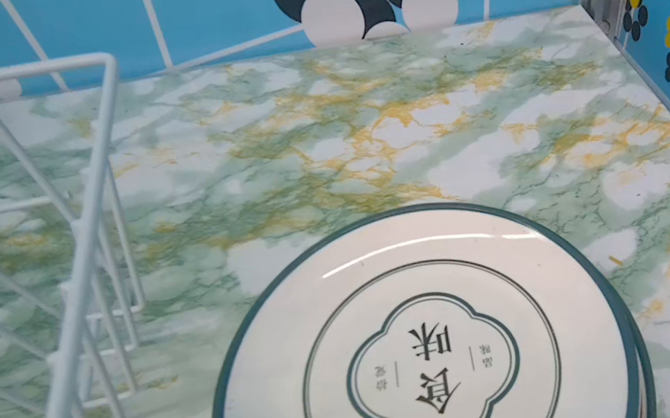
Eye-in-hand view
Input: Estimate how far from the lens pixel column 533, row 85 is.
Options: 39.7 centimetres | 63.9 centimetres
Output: 39.7 centimetres
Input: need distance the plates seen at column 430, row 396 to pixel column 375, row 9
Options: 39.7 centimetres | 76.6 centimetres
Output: 39.7 centimetres
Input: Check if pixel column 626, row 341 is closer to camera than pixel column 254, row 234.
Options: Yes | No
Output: Yes
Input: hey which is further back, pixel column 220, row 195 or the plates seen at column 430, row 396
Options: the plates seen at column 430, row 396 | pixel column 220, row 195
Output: pixel column 220, row 195
